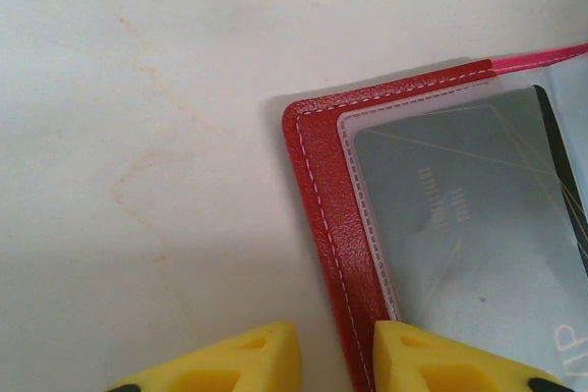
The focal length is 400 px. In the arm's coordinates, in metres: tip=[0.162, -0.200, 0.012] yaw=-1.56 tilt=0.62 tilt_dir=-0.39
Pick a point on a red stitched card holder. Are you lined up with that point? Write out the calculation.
Red stitched card holder: pixel (353, 258)
Spot straight below the gripper: (332, 340)
Offset right in the picture ≈ 0.004 m
Offset up in the picture ≈ 0.019 m
Picture right, in the arm's axes = (cos(yaw), sin(yaw)) = (cos(-1.56), sin(-1.56)) = (0.011, -1.000)
Picture up, in the arm's axes = (-sin(yaw), cos(yaw)) = (1.000, 0.011)
Move = offset right · picture right + offset up · picture up = 0.004 · (0.011, -1.000) + 0.019 · (1.000, 0.011) = (0.019, -0.004) m
Target = tip + move = (0.162, -0.200) + (0.019, -0.004) = (0.181, -0.204) m
Length of the move = √(0.019² + (-0.004)²) = 0.019 m
Lined up (within 0.02 m)? 0.019 < 0.02, so yes
